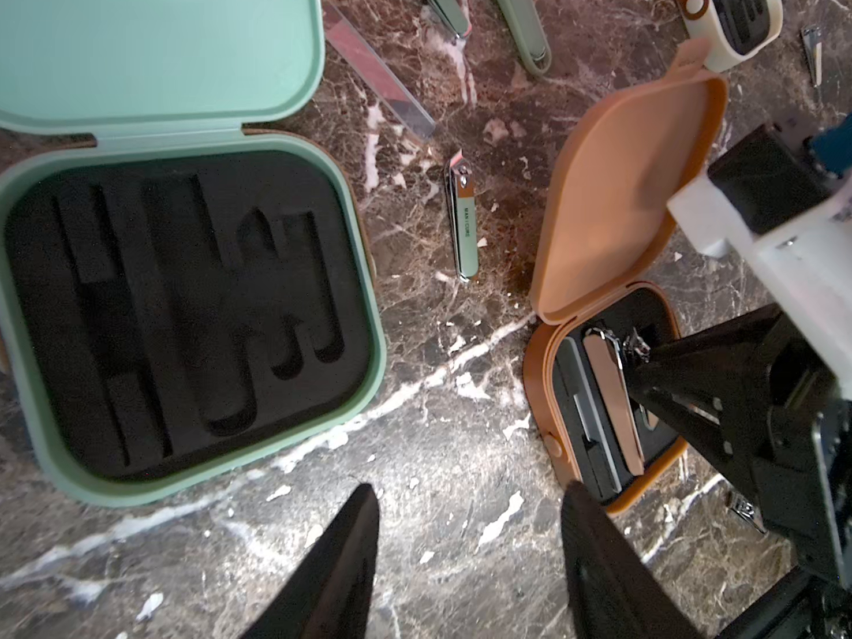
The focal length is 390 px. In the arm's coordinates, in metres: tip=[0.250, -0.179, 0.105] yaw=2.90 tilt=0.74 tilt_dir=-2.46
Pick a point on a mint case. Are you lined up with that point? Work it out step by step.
Mint case: pixel (370, 306)
Where the gripper would land, going straight down: (370, 421)
Offset right in the picture ≈ -0.006 m
Offset up in the picture ≈ 0.047 m
Picture right, in the arm's axes = (cos(yaw), sin(yaw)) = (cos(2.90), sin(2.90)) = (-0.971, 0.239)
Picture up, in the arm's axes = (-sin(yaw), cos(yaw)) = (-0.239, -0.971)
Move = offset right × picture right + offset up × picture up = -0.006 × (-0.971, 0.239) + 0.047 × (-0.239, -0.971) = (-0.005, -0.047) m
Goal = tip + move = (0.250, -0.179) + (-0.005, -0.047) = (0.245, -0.226) m
Distance to move = √((-0.005)² + (-0.047)²) = 0.047 m
Lined up (within 0.02 m)? 0.047 ≥ 0.02, so no
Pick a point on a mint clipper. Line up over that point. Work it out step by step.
Mint clipper: pixel (462, 222)
Where the gripper would land, going straight down: (370, 421)
Offset right in the picture ≈ 0.040 m
Offset up in the picture ≈ 0.087 m
Picture right, in the arm's axes = (cos(yaw), sin(yaw)) = (cos(2.90), sin(2.90)) = (-0.971, 0.239)
Picture up, in the arm's axes = (-sin(yaw), cos(yaw)) = (-0.239, -0.971)
Move = offset right × picture right + offset up × picture up = 0.040 × (-0.971, 0.239) + 0.087 × (-0.239, -0.971) = (-0.060, -0.075) m
Goal = tip + move = (0.250, -0.179) + (-0.060, -0.075) = (0.190, -0.254) m
Distance to move = √((-0.060)² + (-0.075)²) = 0.096 m
Lined up already (within 0.02 m)? 0.096 ≥ 0.02, so no
